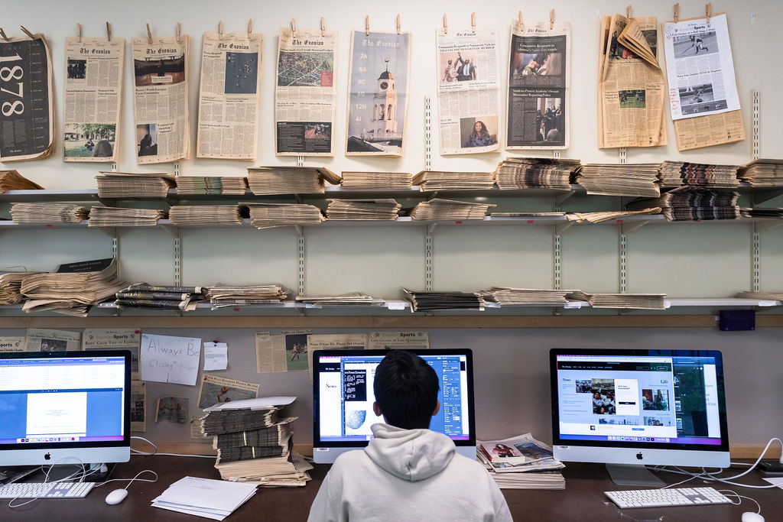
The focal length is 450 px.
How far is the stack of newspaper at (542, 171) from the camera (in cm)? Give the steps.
Edge pixels: (494, 173), (576, 173)
Physical span ~ 31.1 cm
Span in pixels = 576 - 494 = 82 px
Depth = focal length * physical span / span in pixels = 450 * 31.1 / 82 = 170.7 cm
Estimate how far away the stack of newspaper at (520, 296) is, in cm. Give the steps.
Edge pixels: (479, 292), (571, 293)
Physical span ~ 35.7 cm
Span in pixels = sqrt((571 - 479)**2 + (293 - 292)**2) = 92 px
Depth = focal length * physical span / span in pixels = 450 * 35.7 / 92 = 174.6 cm
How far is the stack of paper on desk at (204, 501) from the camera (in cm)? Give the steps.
Edge pixels: (151, 505), (257, 488)
Physical span ~ 36.4 cm
Span in pixels = sqrt((257 - 151)**2 + (505 - 488)**2) = 107 px
Depth = focal length * physical span / span in pixels = 450 * 36.4 / 107 = 153.1 cm
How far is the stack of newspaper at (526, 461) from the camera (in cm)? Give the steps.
Edge pixels: (480, 461), (561, 462)
Physical span ~ 30.0 cm
Span in pixels = sqrt((561 - 480)**2 + (462 - 461)**2) = 81 px
Depth = focal length * physical span / span in pixels = 450 * 30.0 / 81 = 166.7 cm
